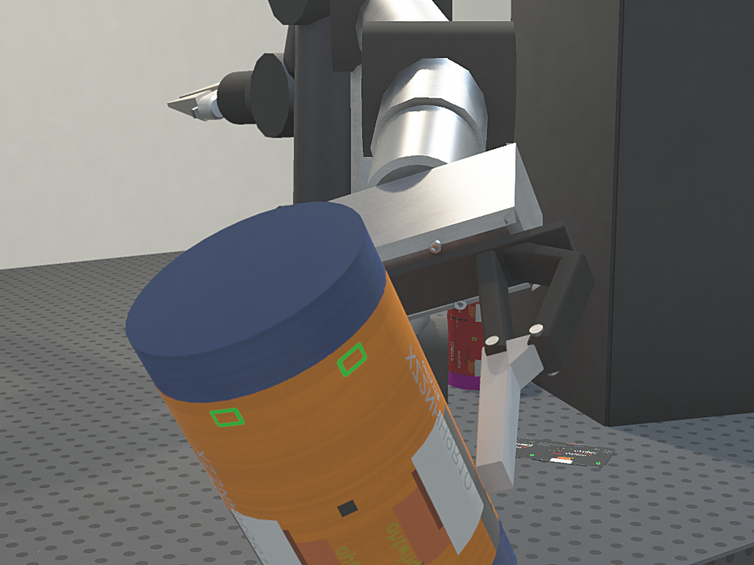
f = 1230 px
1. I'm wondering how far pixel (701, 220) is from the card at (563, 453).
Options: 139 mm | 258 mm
258 mm
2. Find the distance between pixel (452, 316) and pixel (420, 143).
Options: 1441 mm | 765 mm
765 mm
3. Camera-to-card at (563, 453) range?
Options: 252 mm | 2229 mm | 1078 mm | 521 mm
1078 mm
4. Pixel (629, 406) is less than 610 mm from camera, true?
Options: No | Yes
No
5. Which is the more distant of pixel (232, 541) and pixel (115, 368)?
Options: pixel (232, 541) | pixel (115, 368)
pixel (115, 368)
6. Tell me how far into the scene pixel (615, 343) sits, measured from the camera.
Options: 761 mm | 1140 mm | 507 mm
1140 mm
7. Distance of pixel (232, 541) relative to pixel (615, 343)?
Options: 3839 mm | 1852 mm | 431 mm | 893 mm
431 mm
